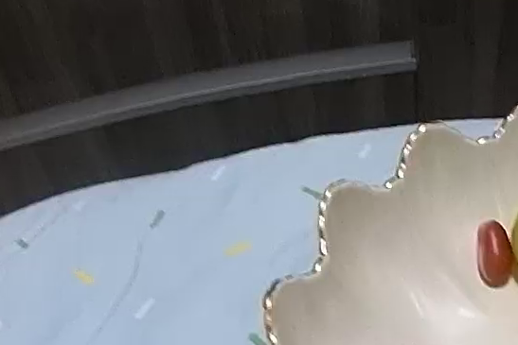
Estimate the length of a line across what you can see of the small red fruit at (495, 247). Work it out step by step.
Real size ≈ 3.4 cm
Edge pixels: (495, 220), (495, 287)
Size in the image = 287 - 220 = 67 px
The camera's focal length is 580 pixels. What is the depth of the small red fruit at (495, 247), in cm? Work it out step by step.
Depth = focal length · real size / size in the image = 580 · 3.4 / 67 = 29.4 cm
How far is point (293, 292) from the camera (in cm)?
22.1
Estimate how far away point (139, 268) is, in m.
0.32
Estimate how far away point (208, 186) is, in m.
0.37
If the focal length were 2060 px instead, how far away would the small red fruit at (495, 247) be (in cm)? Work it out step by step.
Depth = focal length · real size / size in the image = 2060 · 3.4 / 67 = 104.5 cm
